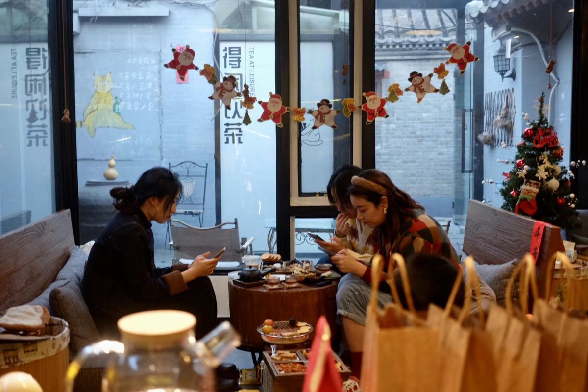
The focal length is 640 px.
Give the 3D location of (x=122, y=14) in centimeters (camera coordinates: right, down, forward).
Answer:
(-136, -144, 509)

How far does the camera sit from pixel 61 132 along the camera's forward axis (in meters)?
5.11

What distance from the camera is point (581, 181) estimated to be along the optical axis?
522 cm

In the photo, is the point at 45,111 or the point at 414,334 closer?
the point at 414,334

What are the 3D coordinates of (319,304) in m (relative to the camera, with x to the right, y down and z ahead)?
(0.15, 0.65, 3.84)

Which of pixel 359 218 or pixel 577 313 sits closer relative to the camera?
pixel 577 313

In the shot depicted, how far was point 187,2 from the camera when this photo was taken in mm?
5113

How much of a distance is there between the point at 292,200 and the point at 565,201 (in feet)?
6.77

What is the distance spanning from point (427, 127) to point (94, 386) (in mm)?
3383

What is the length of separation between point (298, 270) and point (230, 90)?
165cm

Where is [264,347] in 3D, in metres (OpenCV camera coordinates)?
(-0.16, 0.82, 3.45)

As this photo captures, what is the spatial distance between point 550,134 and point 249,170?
7.60ft

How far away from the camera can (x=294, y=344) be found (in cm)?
326

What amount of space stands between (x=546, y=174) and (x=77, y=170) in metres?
3.58

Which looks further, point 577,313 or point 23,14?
point 23,14

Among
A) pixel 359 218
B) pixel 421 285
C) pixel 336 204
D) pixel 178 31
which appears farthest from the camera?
pixel 178 31

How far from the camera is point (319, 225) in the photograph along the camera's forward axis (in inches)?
208

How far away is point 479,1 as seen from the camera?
5254 mm

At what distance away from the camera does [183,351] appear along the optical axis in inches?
41.1

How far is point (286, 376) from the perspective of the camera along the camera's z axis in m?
2.65

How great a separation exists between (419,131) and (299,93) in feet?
3.48

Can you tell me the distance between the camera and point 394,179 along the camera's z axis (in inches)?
212

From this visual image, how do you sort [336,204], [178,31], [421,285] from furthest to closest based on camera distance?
[178,31] > [336,204] > [421,285]
